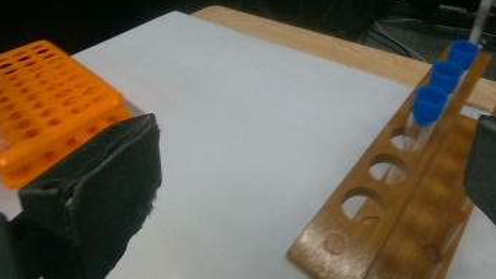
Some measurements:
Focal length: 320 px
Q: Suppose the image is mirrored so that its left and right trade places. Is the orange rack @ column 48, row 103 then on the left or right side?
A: Right
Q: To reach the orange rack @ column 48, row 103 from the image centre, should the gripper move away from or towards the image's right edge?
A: Away from
